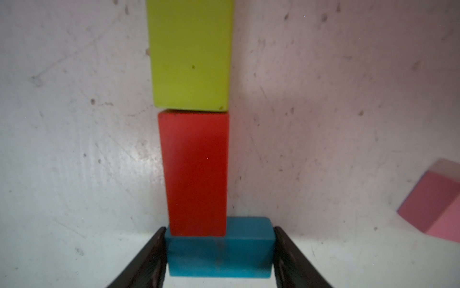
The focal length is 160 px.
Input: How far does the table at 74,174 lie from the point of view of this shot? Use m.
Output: 0.090 m
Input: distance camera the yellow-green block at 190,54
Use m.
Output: 0.061 m
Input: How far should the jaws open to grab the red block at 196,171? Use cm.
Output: 3.0 cm
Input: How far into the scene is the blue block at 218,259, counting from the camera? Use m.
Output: 0.089 m
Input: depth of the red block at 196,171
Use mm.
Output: 75 mm
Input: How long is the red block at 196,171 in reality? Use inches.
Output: 2.4 in
